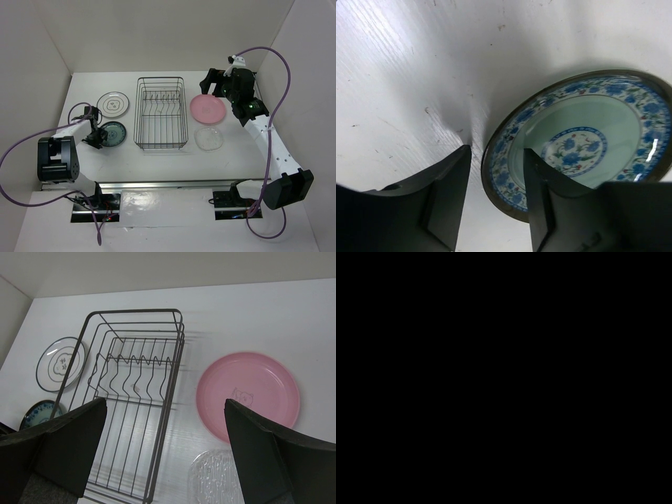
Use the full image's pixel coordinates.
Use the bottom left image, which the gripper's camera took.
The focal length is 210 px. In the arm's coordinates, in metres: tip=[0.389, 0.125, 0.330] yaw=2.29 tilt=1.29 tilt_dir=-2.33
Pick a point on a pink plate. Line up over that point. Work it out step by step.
Pink plate: pixel (248, 394)
Where the gripper would land: (218, 442)
Gap right in the image ≈ 0.070 m
Gap up in the image ≈ 0.093 m
Image right, in the arm's axes = (cos(yaw), sin(yaw)) = (cos(2.29), sin(2.29)) = (-0.659, 0.752)
Image up, in the arm's axes = (-sin(yaw), cos(yaw)) = (-0.752, -0.659)
Move = gap right × image right + gap up × image up = 0.070 × (-0.659, 0.752) + 0.093 × (-0.752, -0.659) = (-0.116, -0.009) m
Target = tip + move = (0.389, 0.125) + (-0.116, -0.009) = (0.273, 0.116) m
Distance to move = √((-0.116)² + (-0.009)²) = 0.116 m
Already lined up (within 0.02 m)? 0.116 ≥ 0.02, so no
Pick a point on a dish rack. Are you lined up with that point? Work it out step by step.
Dish rack: pixel (134, 399)
Where the gripper would land: (218, 442)
Gap right in the image ≈ -0.196 m
Gap up in the image ≈ 0.108 m
Image right, in the arm's axes = (cos(yaw), sin(yaw)) = (cos(2.29), sin(2.29)) = (-0.659, 0.752)
Image up, in the arm's axes = (-sin(yaw), cos(yaw)) = (-0.752, -0.659)
Move = gap right × image right + gap up × image up = -0.196 × (-0.659, 0.752) + 0.108 × (-0.752, -0.659) = (0.048, -0.219) m
Target = tip + move = (0.389, 0.125) + (0.048, -0.219) = (0.437, -0.094) m
Distance to move = √(0.048² + (-0.219)²) = 0.224 m
Lined up (within 0.02 m)? 0.224 ≥ 0.02, so no
